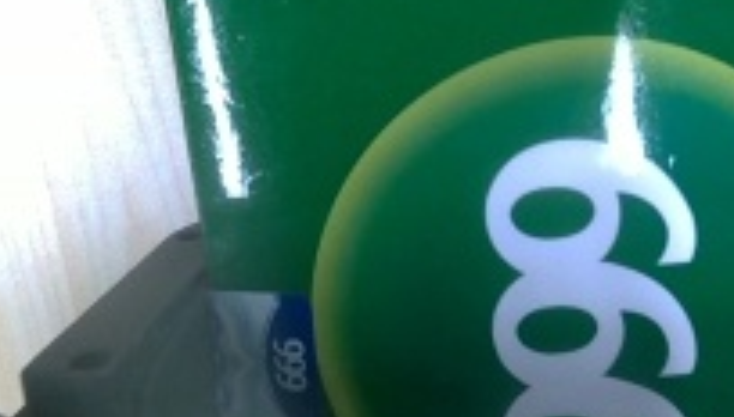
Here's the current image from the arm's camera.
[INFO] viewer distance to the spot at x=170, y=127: 16.7 centimeters
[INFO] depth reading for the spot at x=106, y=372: 7.0 centimeters
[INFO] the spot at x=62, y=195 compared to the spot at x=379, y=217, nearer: the spot at x=379, y=217
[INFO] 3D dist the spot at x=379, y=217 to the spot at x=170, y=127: 10.1 centimeters
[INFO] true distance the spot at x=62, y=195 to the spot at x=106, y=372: 11.5 centimeters
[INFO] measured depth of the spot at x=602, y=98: 6.9 centimeters
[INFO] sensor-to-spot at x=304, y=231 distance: 7.9 centimeters
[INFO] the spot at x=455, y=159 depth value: 7.3 centimeters
